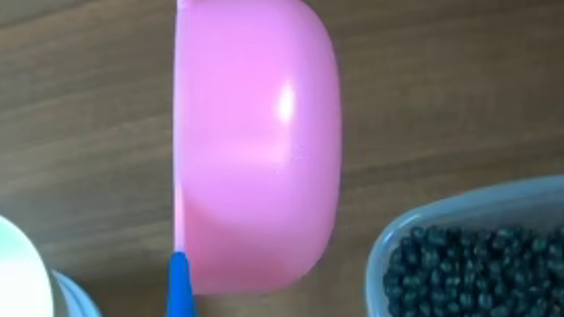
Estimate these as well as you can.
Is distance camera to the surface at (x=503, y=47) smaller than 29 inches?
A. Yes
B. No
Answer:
A
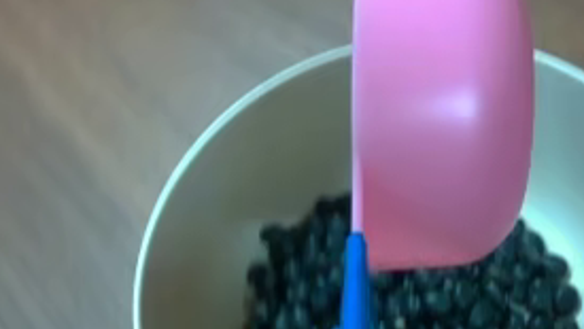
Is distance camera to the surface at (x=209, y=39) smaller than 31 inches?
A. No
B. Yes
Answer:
B
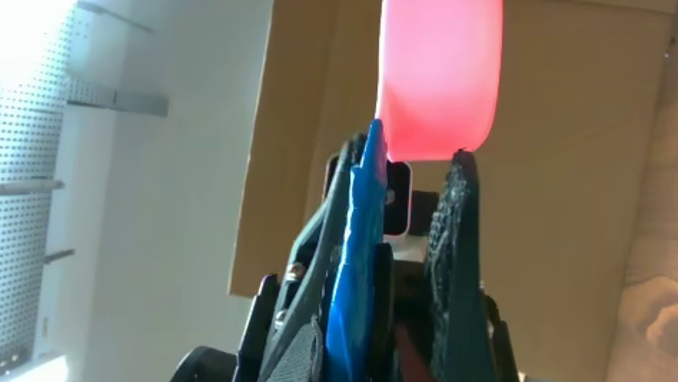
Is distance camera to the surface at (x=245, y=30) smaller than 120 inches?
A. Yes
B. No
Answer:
A
